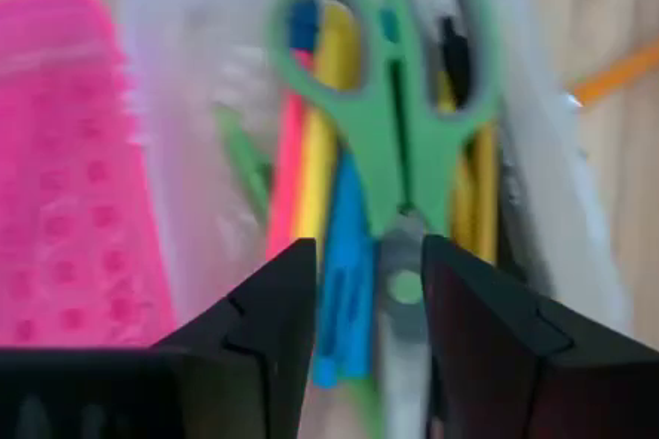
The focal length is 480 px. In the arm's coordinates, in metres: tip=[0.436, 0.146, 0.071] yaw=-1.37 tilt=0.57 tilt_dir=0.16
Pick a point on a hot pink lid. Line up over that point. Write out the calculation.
Hot pink lid: pixel (15, 172)
Spot straight below the gripper: (356, 267)
Offset right in the image ≈ -0.126 m
Offset up in the image ≈ 0.035 m
Image right, in the arm's axes = (cos(yaw), sin(yaw)) = (cos(-1.37), sin(-1.37)) = (0.199, -0.980)
Image up, in the arm's axes = (-sin(yaw), cos(yaw)) = (0.980, 0.199)
Move = offset right × image right + offset up × image up = -0.126 × (0.199, -0.980) + 0.035 × (0.980, 0.199) = (0.009, 0.130) m
Target = tip + move = (0.436, 0.146) + (0.009, 0.130) = (0.445, 0.276) m
Distance to move = √(0.009² + 0.130²) = 0.130 m
Already lined up (within 0.02 m)? 0.130 ≥ 0.02, so no
